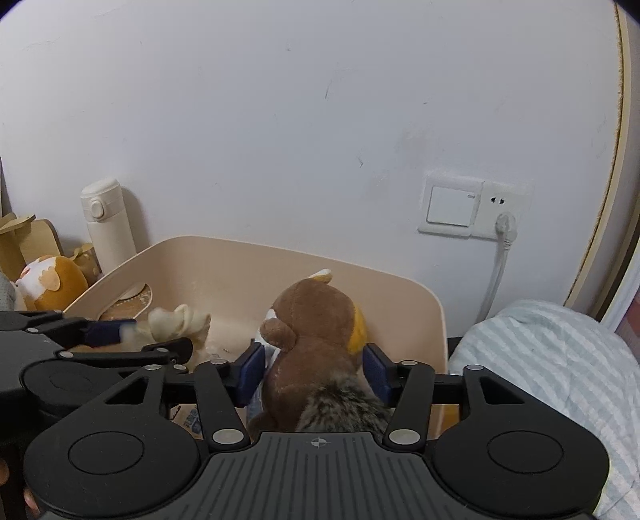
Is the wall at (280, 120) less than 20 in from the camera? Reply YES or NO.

YES

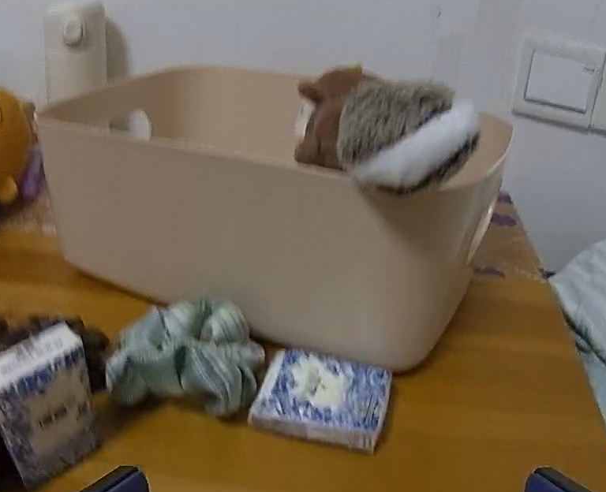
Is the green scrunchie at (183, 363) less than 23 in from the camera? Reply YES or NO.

YES

